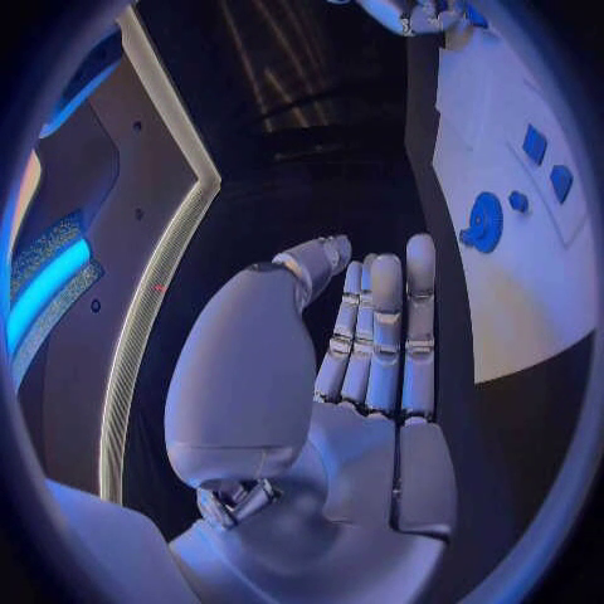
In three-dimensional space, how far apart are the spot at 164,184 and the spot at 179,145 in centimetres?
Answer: 26.3 cm.
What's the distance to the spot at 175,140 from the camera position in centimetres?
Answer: 81.9 cm.
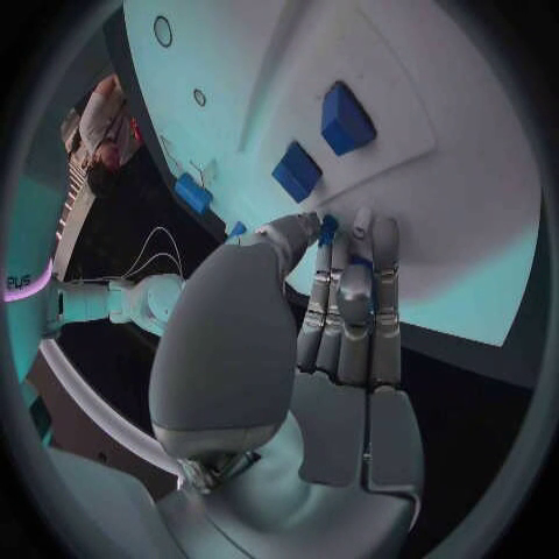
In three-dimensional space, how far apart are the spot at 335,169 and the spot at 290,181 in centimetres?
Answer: 2.4 cm.
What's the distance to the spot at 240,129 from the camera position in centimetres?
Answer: 8.4 cm.
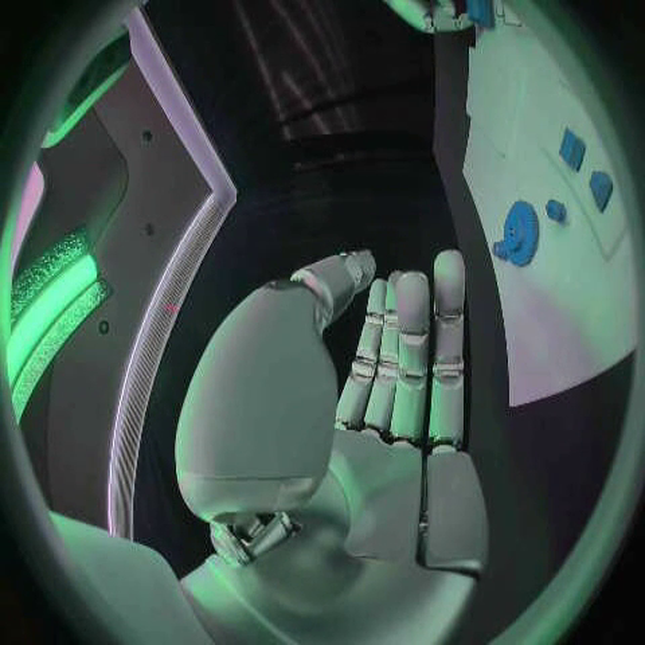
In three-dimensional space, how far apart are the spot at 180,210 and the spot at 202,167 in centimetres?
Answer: 29.5 cm.
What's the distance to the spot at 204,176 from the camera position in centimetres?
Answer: 101.2 cm.
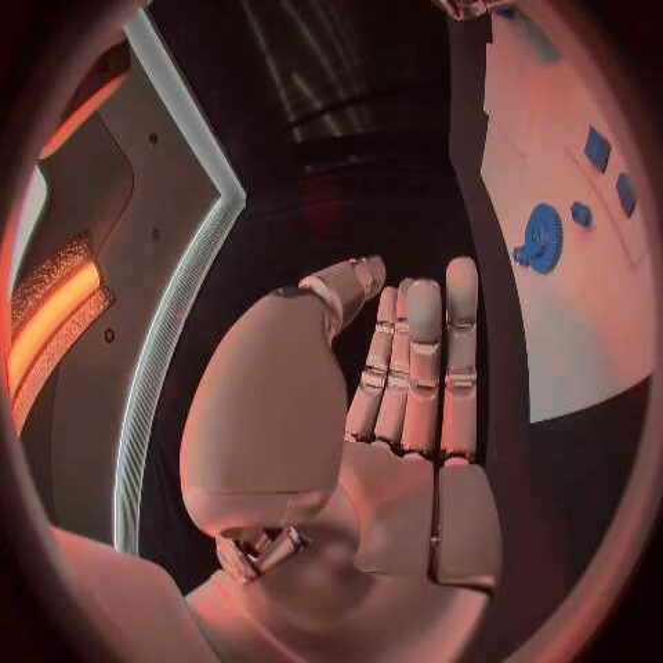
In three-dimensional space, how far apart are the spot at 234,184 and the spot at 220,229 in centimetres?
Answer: 29.6 cm.
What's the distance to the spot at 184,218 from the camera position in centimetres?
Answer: 93.7 cm.
